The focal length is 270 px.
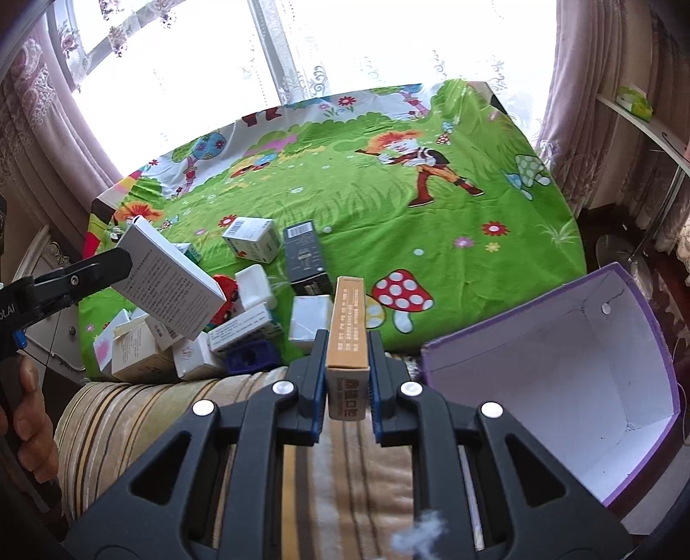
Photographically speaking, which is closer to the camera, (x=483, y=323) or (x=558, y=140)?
(x=483, y=323)

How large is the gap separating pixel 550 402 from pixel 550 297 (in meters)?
0.129

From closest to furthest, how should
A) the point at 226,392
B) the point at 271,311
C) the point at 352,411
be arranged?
the point at 352,411, the point at 226,392, the point at 271,311

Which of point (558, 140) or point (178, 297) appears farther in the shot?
point (558, 140)

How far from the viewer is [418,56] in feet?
1.784

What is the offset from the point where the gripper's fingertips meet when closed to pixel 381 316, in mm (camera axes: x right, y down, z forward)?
(30, 11, 125)

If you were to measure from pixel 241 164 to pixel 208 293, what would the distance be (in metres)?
0.494

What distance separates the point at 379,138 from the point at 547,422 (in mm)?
549

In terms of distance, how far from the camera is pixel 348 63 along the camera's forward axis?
1.831 ft

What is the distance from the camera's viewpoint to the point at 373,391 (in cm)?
8.1

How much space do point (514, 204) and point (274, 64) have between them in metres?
0.680

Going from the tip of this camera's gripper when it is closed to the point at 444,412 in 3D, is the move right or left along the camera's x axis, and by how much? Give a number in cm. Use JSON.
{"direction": "right", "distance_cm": 2.7}

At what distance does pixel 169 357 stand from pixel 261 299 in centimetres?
12.8

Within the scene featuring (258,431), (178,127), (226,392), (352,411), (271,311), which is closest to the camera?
(258,431)

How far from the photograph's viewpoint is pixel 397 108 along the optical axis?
0.542 metres

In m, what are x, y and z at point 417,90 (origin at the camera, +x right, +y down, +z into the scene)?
(0.175, -0.456, 0.558)

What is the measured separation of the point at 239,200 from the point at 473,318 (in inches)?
16.46

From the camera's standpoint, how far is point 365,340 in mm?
99

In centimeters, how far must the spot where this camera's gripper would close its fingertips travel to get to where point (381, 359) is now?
3.6

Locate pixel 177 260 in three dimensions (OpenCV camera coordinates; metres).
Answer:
(-0.103, -0.004, 0.136)

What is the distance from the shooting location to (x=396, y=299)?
263 mm

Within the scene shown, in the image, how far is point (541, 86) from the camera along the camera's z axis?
1.884 feet

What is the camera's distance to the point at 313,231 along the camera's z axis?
28.8 cm

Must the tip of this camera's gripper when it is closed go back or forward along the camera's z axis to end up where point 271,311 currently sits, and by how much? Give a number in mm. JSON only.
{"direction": "forward", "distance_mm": 119}

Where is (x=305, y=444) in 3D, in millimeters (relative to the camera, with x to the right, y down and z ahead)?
(-13, 52, 65)

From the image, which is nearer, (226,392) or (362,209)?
(226,392)

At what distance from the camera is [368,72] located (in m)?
0.574
